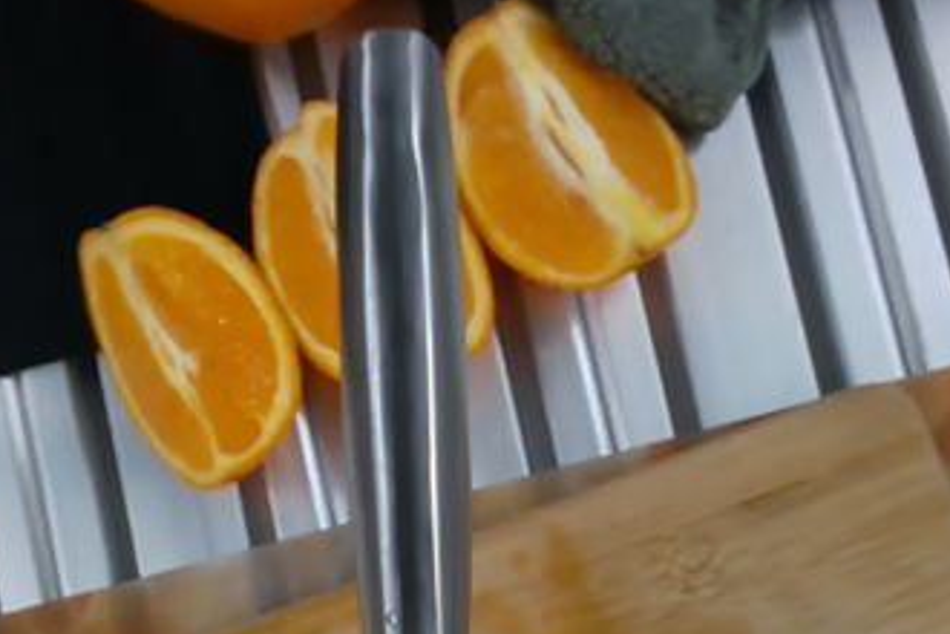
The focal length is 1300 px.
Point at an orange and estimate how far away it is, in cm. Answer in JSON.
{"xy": [577, 177], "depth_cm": 32.4}
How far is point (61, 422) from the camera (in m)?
0.37
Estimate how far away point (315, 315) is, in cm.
34.6
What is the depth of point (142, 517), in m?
0.36
